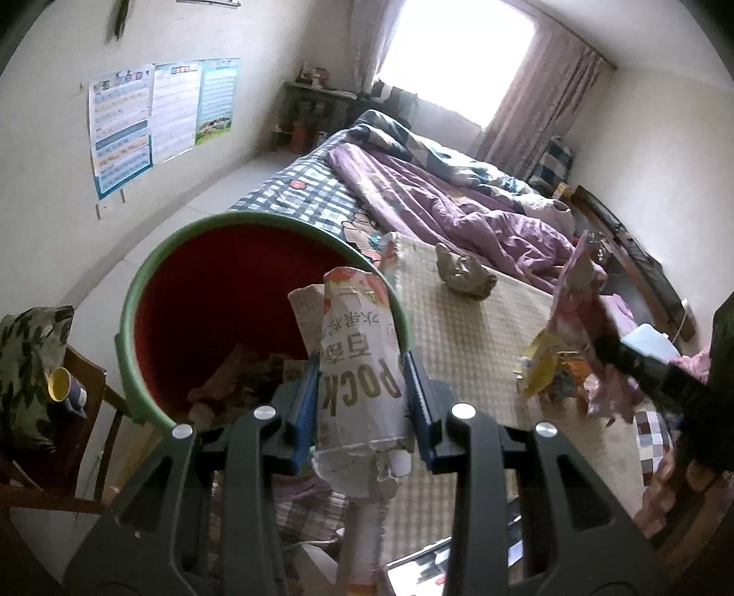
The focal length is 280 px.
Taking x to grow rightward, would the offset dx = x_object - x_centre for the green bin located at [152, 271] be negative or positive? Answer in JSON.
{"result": "negative"}
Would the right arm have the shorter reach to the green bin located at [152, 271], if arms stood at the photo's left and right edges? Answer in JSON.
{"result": "no"}
